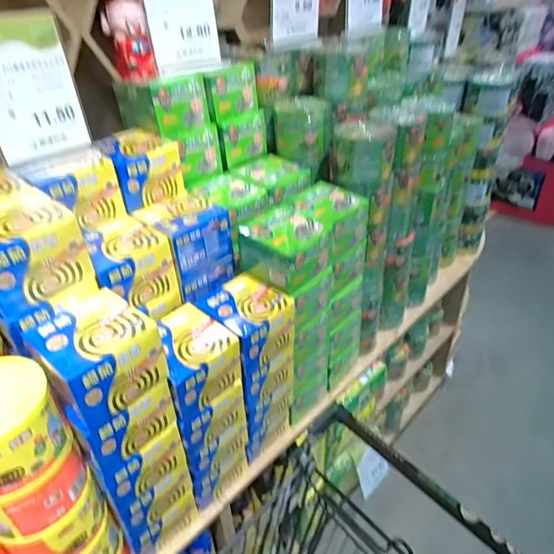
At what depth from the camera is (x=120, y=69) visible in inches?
42.08

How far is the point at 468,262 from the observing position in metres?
1.774

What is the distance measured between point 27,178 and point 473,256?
162.4 cm

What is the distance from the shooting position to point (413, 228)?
1242mm

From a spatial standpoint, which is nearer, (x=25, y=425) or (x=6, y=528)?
(x=25, y=425)

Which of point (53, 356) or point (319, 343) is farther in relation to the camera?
point (319, 343)

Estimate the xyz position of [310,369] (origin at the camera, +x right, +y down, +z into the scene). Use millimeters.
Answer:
(82, 225, 1063)

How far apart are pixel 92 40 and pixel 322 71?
0.526 meters

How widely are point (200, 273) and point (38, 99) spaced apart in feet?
1.294

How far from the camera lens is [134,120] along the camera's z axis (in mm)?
920

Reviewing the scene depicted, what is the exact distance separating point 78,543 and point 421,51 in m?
1.633

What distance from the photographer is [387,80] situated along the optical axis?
4.276 ft

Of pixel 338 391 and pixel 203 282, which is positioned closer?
pixel 203 282

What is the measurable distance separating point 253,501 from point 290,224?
0.682m

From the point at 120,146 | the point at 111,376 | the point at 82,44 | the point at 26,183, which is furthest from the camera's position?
the point at 82,44

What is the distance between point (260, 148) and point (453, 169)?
25.28 inches

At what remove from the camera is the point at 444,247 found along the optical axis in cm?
160.6

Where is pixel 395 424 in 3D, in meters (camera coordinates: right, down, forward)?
(0.517, 0.645, 1.902)

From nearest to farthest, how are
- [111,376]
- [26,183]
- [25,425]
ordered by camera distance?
1. [25,425]
2. [111,376]
3. [26,183]

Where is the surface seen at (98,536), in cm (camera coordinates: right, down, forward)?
(-28.9, 41.9, 70.6)

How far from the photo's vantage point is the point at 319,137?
1037 mm

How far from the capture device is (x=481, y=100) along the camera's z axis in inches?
54.78

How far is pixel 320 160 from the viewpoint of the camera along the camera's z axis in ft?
3.529
